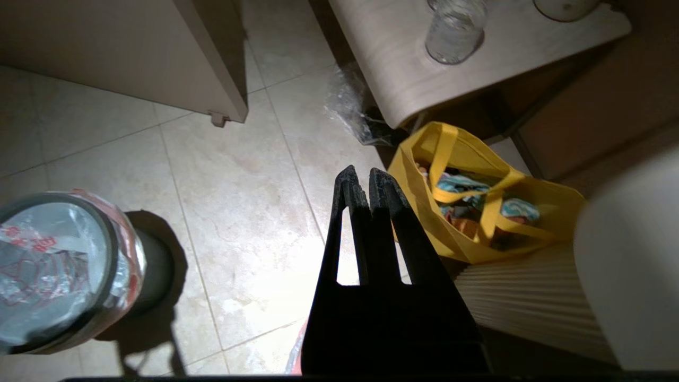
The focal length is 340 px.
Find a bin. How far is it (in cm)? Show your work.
Position in the image: (108, 249)
Edges: (71, 192), (74, 346)
Apparent span = √((74 - 71)² + (346 - 192)²) = 154 px
Physical span ≈ 25.4 cm
Depth = focal length × physical span / apparent span = 340 × 25.4 / 154 = 56.1 cm
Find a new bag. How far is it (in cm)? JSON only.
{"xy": [48, 266], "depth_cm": 61.0}
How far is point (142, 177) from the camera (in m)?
0.889
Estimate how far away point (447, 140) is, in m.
0.542
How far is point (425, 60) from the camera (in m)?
0.507
